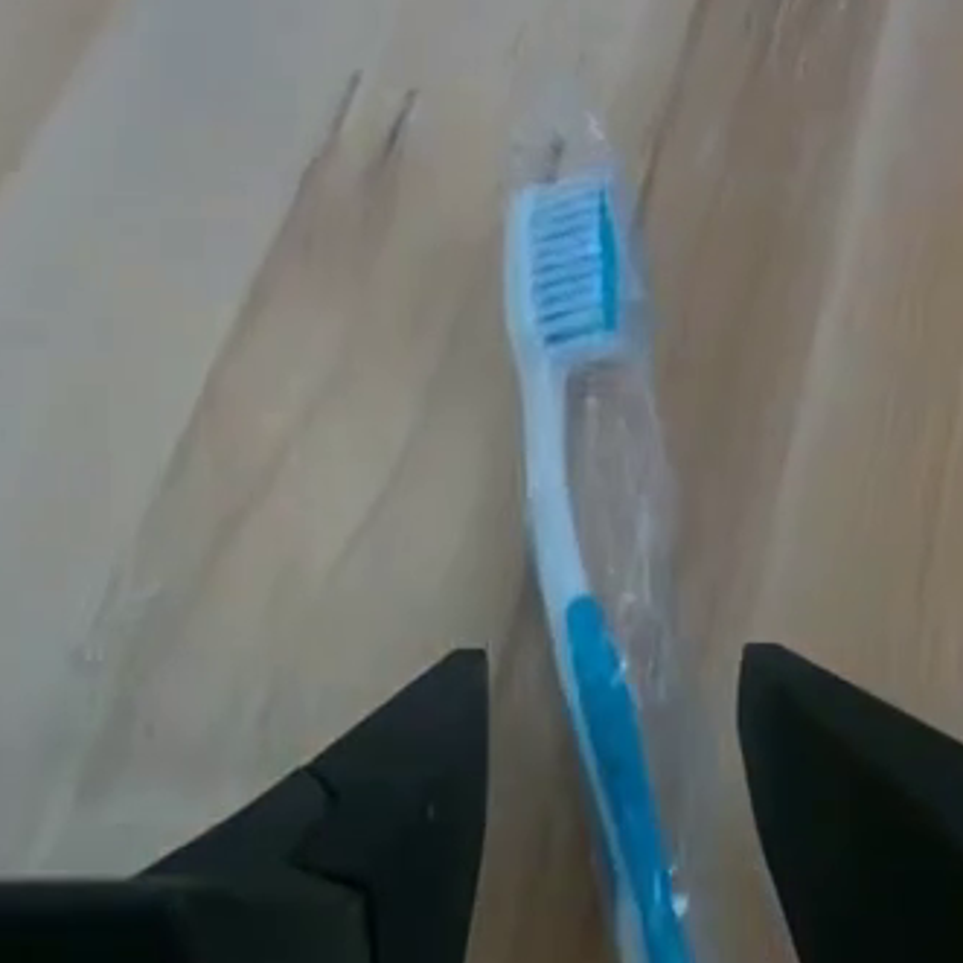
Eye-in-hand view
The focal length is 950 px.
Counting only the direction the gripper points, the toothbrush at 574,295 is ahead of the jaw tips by 5.2 cm.
